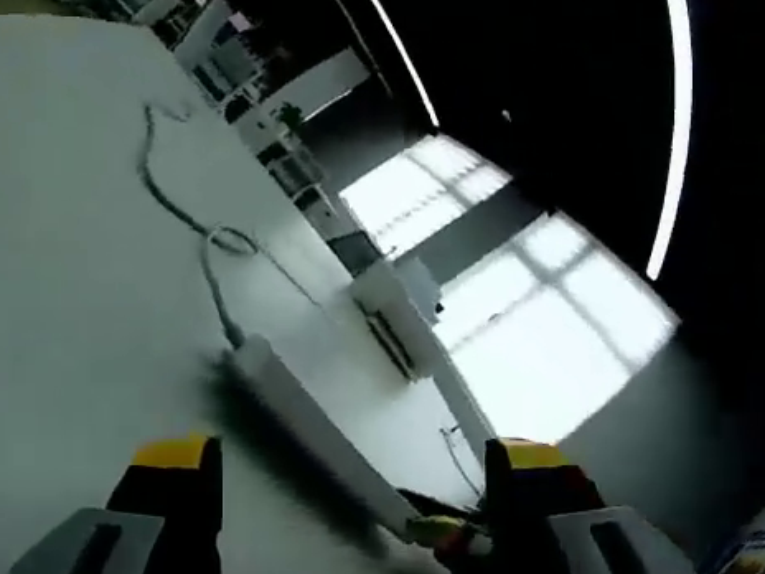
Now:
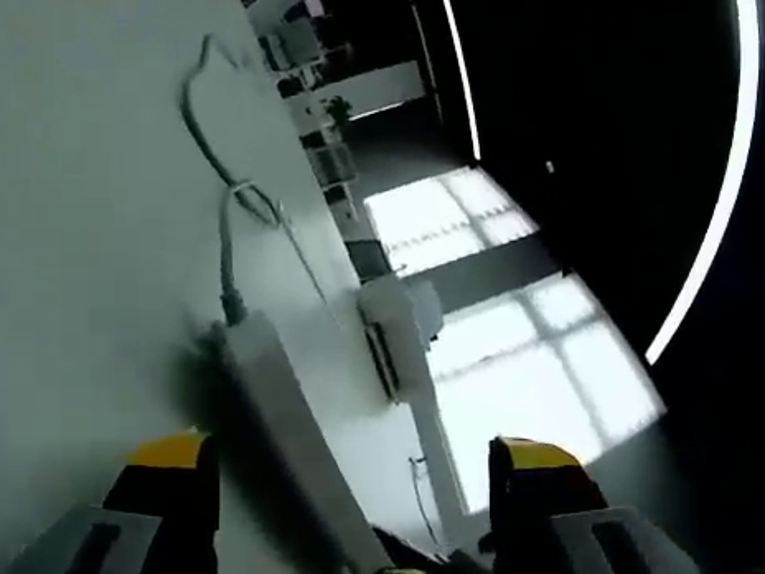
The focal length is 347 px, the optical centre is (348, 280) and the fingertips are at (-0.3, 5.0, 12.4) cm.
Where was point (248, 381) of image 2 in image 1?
[262, 392]
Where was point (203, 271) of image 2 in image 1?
[198, 310]
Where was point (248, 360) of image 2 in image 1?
[257, 375]
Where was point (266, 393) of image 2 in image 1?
[278, 399]
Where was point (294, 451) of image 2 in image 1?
[315, 441]
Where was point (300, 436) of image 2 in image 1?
[318, 429]
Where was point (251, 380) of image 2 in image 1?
[264, 390]
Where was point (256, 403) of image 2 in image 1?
[273, 407]
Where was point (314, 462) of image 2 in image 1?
[334, 449]
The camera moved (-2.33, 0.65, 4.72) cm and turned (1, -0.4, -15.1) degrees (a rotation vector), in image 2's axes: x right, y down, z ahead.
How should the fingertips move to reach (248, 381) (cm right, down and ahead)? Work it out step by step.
Same point in image 1: (262, 392)
Lens distortion: too large to triangulate
Depth ≈ 15.6 cm
Right of the camera ≈ -4.8 cm
Down from the camera ≈ 4.8 cm
From the fingertips = (right, down, depth) − fingertips = (-4.8, 4.8, 15.6) − (-0.3, 5.0, 12.4) = (-4.5, -0.2, 3.2) cm
If I closed now, would that point be between the fingertips? no
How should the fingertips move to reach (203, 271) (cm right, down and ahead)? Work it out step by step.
Same point in image 1: (198, 310)
Lens distortion: too large to triangulate
Depth ≈ 20.4 cm
Right of the camera ≈ -9.1 cm
Down from the camera ≈ -0.6 cm
From the fingertips = (right, down, depth) − fingertips = (-9.1, -0.6, 20.4) − (-0.3, 5.0, 12.4) = (-8.8, -5.6, 8.0) cm
If I closed now, would that point be between the fingertips? no
